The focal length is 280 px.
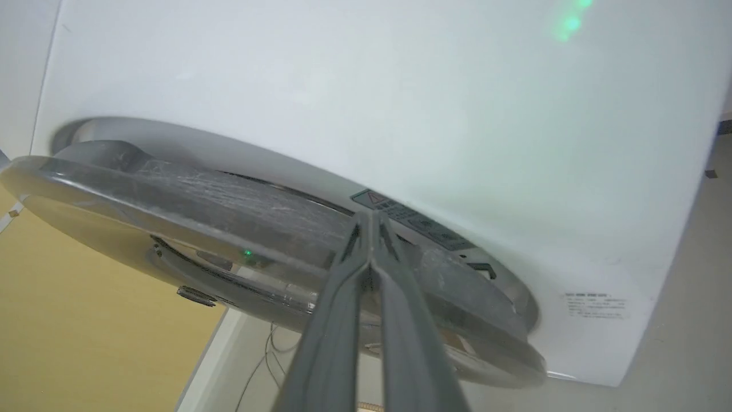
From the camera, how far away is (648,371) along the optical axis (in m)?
0.437

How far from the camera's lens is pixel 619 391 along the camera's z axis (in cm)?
44.3

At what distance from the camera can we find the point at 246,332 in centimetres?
108.2

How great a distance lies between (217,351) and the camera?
1.070 m

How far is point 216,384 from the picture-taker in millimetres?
1016

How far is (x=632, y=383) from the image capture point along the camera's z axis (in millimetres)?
441
